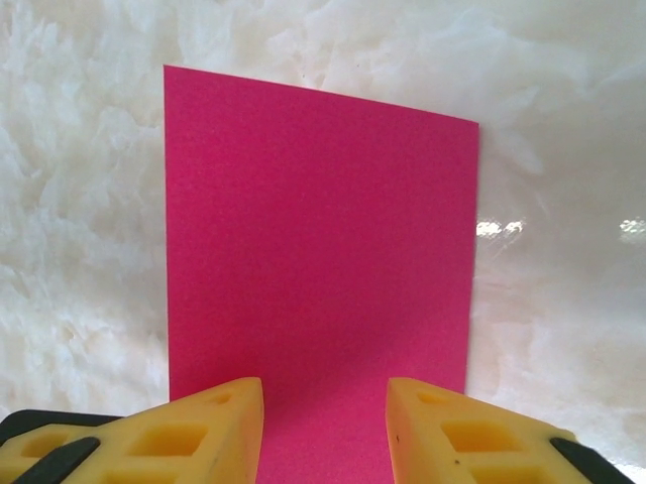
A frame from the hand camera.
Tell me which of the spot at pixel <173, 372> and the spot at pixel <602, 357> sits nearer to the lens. The spot at pixel <173, 372>
